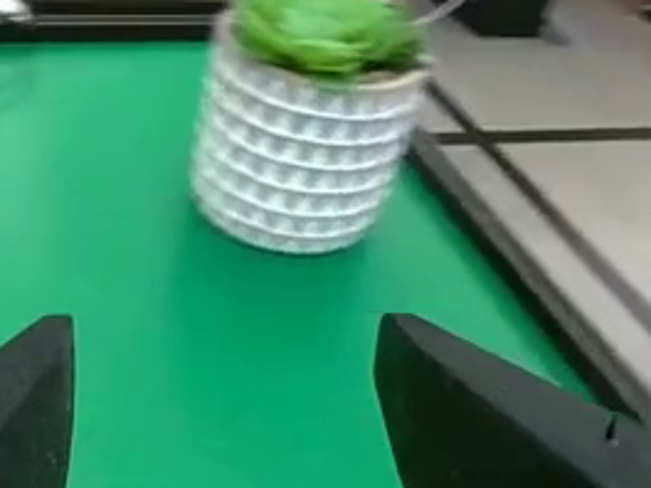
Operator: how far between the point at column 533, row 292 and the point at column 506, row 245
In m, please.
Robot: 0.041
Operator: What's the camera depth reading for the point at column 533, row 292? In m, please.
Robot: 0.526
Operator: The point at column 307, row 304 is how far from the camera? In m, please.
Robot: 0.487
Operator: What depth would a depth sensor at the camera report for the point at column 546, row 232? In m, please.
Robot: 2.054
Operator: How far is the point at column 506, row 245 from where the picture was taken? In m, please.
Robot: 0.554
Operator: From the camera's viewpoint, is the point at column 494, row 28 closer in than the point at column 408, row 215? (yes/no)
Robot: No
